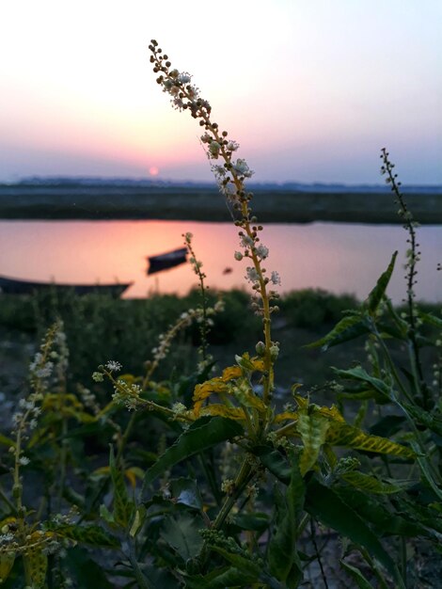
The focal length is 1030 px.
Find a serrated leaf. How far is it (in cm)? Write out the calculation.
Location: (288, 530)
Edge pixels: (279, 580), (293, 458)
Apparent size = √((293 - 279)² + (580 - 458)²) = 123 px
Real size ≈ 9.3 cm
Depth = focal length · real size / apparent size = 1030 · 9.3 / 123 = 77.9 cm
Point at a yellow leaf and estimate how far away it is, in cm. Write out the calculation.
Location: (365, 441)
Edge pixels: (328, 431), (415, 454)
Apparent size = √((415 - 328)² + (454 - 431)²) = 90 px
Real size ≈ 7.2 cm
Depth = focal length · real size / apparent size = 1030 · 7.2 / 90 = 82.4 cm
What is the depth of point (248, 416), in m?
0.845
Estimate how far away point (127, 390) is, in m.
0.844
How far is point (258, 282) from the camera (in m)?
0.850
